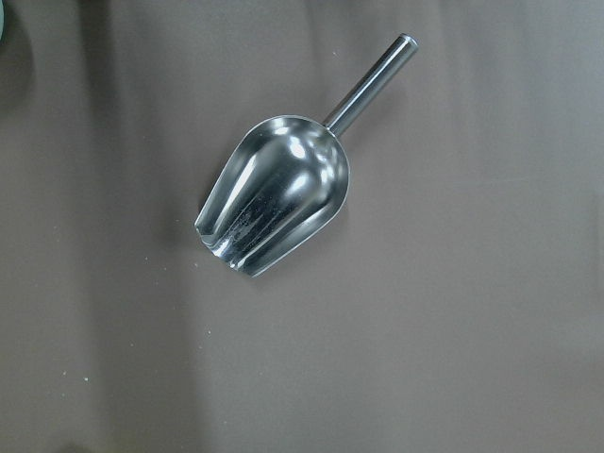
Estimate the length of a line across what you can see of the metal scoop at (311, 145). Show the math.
True size ≈ 7.8 cm
Edge pixels: (267, 119), (349, 168)
Size in pixels = √((349 - 267)² + (168 - 119)²) = 96 px
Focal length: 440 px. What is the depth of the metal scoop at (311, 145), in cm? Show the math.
Distance from the camera = focal length × true size / size in pixels = 440 × 7.8 / 96 = 35.8 cm
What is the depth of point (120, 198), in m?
0.385
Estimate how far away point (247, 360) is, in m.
0.403
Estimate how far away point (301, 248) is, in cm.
39.8
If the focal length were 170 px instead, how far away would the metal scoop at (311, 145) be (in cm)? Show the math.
Distance from the camera = focal length × true size / size in pixels = 170 × 7.8 / 96 = 13.8 cm
